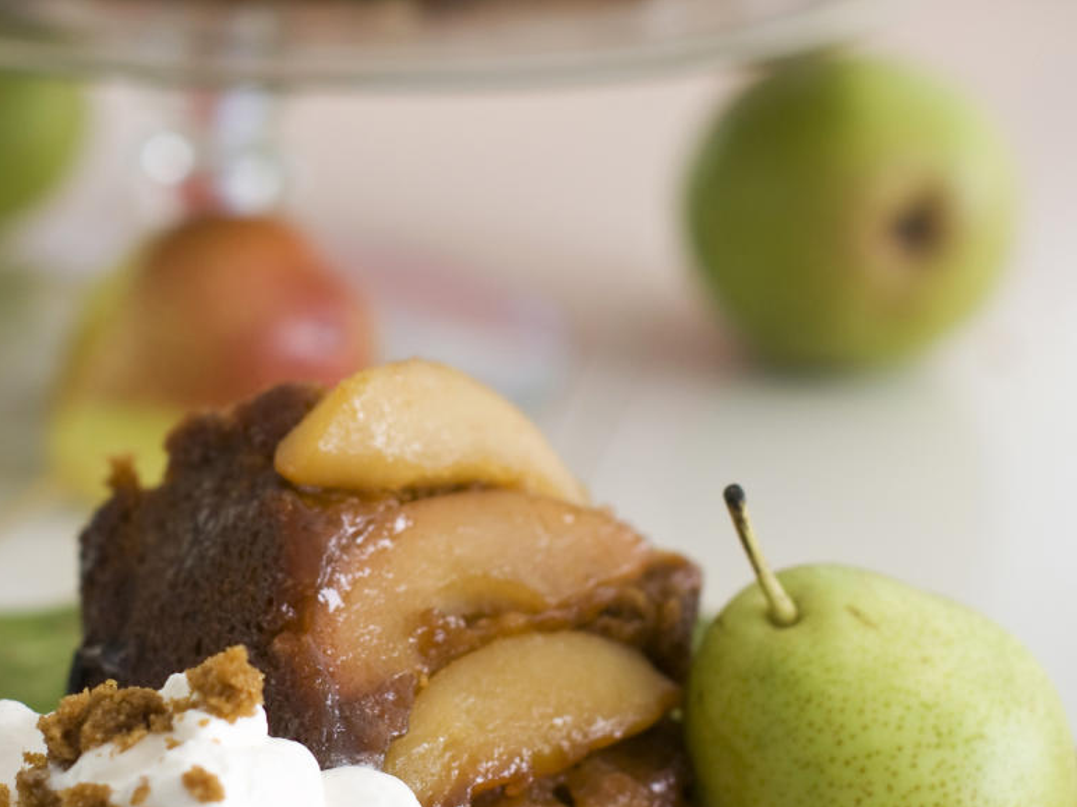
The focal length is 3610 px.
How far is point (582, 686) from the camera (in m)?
0.483
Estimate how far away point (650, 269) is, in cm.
90.7
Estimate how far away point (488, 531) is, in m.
0.484
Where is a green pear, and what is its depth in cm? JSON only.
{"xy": [851, 211], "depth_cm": 78.9}
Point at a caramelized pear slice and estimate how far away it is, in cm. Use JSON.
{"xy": [487, 587], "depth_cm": 48.2}
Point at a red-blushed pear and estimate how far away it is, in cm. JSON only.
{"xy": [196, 337], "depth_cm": 73.6}
